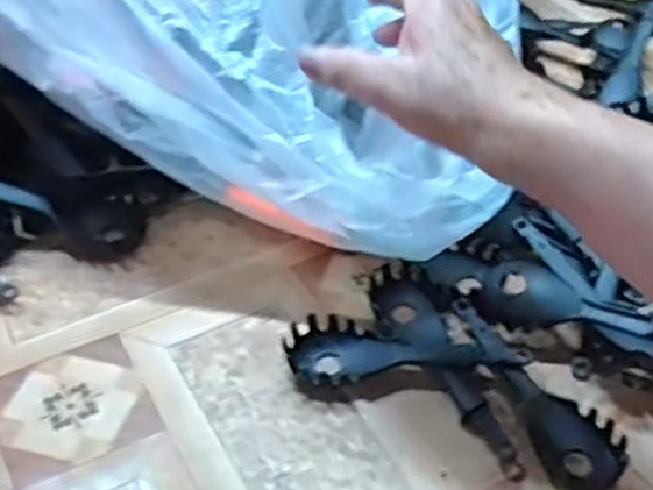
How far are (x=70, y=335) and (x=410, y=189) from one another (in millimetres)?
209

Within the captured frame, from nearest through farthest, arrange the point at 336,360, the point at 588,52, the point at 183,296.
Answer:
the point at 336,360
the point at 183,296
the point at 588,52

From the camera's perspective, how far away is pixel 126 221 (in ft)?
1.733

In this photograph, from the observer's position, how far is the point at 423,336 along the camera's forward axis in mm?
457

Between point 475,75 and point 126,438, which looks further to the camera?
point 126,438

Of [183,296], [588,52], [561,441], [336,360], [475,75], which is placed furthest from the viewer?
[588,52]

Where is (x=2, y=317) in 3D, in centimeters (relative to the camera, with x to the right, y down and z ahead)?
(-18.4, 4.0, 49.3)

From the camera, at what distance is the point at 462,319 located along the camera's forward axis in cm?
46.8

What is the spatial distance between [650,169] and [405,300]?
20.6cm

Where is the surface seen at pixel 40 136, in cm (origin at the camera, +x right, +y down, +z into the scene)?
(-18.2, -6.9, 53.9)

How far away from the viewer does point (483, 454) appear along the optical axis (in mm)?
415

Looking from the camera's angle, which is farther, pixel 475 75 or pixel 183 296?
pixel 183 296

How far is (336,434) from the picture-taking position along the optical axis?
1.414ft

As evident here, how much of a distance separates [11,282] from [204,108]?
0.532ft

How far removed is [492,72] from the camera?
0.345m

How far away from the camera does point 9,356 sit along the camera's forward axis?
1.554 feet

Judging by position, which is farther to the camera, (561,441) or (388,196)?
(388,196)

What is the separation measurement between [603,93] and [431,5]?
10.45 inches

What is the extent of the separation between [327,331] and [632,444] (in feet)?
0.542

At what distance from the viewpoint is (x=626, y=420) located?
0.423 metres

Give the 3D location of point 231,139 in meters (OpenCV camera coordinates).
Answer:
(-0.052, -0.058, 0.458)

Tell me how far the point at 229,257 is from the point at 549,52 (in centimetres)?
31.4

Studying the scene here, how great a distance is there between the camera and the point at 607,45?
2.047 feet
